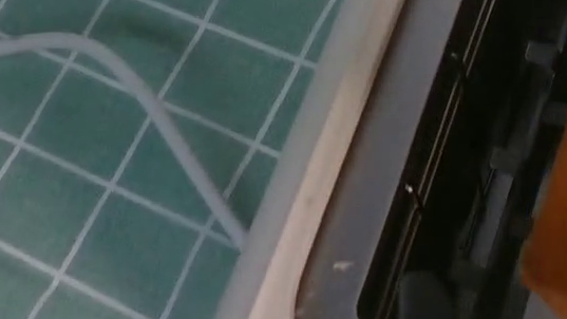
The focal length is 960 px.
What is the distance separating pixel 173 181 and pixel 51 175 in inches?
2.30

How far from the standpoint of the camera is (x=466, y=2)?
219 millimetres

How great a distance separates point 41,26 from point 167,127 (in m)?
0.097

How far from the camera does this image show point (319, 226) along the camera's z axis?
0.204 meters

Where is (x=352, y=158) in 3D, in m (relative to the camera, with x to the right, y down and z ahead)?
(0.015, 0.000, 0.208)

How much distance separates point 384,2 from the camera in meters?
0.219

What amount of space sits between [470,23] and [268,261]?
0.242ft

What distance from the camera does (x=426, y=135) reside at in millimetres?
212

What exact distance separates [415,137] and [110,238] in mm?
239

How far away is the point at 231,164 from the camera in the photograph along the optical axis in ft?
1.375

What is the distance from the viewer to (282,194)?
0.208 metres

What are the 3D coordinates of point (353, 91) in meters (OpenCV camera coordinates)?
(0.016, -0.015, 0.212)

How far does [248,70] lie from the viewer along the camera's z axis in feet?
1.424

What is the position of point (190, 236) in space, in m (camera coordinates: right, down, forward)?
(-0.040, 0.033, 0.413)

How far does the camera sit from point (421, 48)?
21.4cm

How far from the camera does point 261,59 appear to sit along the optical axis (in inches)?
17.10
